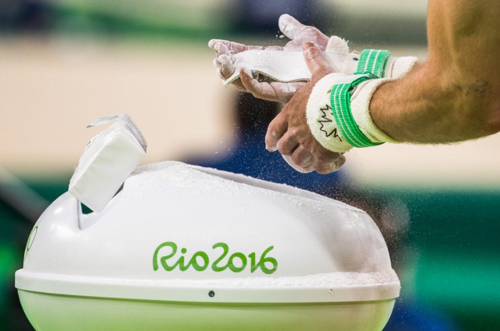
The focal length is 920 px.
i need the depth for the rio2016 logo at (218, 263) roughly 42.3 in
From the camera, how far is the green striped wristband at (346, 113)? roughly 43.1 in
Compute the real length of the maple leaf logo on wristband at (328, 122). roughly 1.9 in
